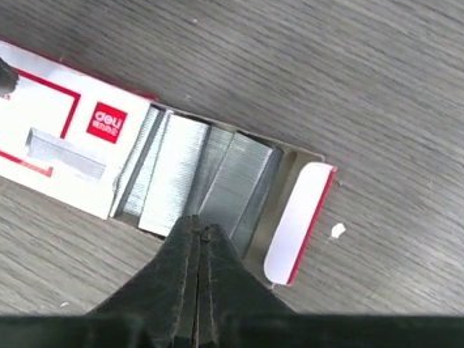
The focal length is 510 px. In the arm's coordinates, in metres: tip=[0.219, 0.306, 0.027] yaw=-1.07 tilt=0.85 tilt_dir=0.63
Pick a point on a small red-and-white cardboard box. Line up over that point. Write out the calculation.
Small red-and-white cardboard box: pixel (59, 101)
Spot straight below the gripper: (205, 228)
Error right in the picture ≈ -0.042 m
Error up in the picture ≈ 0.039 m
Picture right, in the arm's axes = (cos(yaw), sin(yaw)) = (cos(-1.07), sin(-1.07)) = (0.480, -0.877)
Picture up, in the arm's axes = (-sin(yaw), cos(yaw)) = (0.877, 0.480)
Move = error right · picture right + error up · picture up = -0.042 · (0.480, -0.877) + 0.039 · (0.877, 0.480) = (0.014, 0.056) m
New position = tip + move = (0.219, 0.306) + (0.014, 0.056) = (0.233, 0.362) m
Length of the move = √(0.014² + 0.056²) = 0.058 m
Already lined up (within 0.02 m)? 0.058 ≥ 0.02, so no
